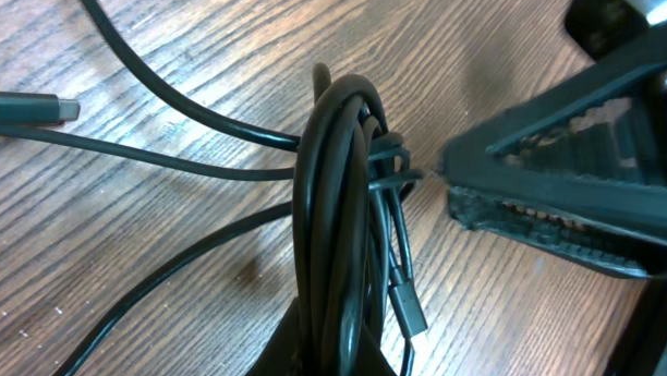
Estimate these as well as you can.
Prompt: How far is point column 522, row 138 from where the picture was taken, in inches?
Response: 4.6 in

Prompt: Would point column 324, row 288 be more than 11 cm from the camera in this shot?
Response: No

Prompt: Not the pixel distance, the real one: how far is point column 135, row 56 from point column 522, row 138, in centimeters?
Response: 15.5 cm

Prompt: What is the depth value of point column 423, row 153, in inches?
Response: 8.2 in

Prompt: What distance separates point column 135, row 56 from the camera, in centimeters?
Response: 15.0 cm

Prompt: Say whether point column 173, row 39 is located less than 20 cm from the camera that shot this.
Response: Yes

